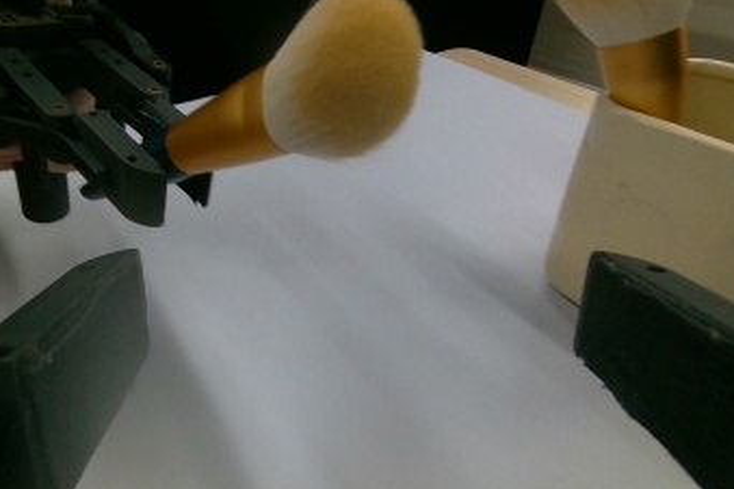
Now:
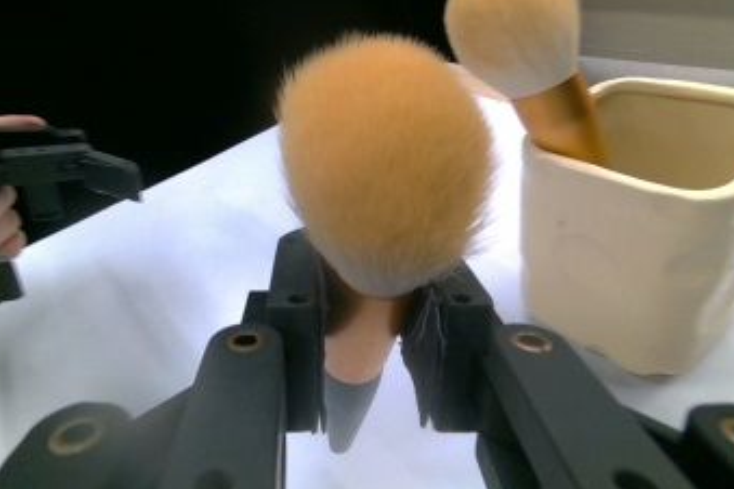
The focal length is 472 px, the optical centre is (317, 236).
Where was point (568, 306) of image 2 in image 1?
hidden
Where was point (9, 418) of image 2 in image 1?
out of view
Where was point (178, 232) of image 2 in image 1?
hidden
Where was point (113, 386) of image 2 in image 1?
hidden
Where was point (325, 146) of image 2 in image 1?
moved
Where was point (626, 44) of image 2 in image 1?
hidden
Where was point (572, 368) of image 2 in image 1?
on the gripper
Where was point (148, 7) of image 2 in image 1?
out of view
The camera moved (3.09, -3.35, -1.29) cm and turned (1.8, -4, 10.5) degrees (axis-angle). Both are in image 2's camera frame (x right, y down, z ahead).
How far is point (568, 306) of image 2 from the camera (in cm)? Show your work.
Match in image 1: hidden, so can't triangulate
Depth by eye ≈ 22.4 cm
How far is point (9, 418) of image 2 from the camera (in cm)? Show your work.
Match in image 1: out of view, so can't triangulate
Depth by eye ≈ 30.0 cm
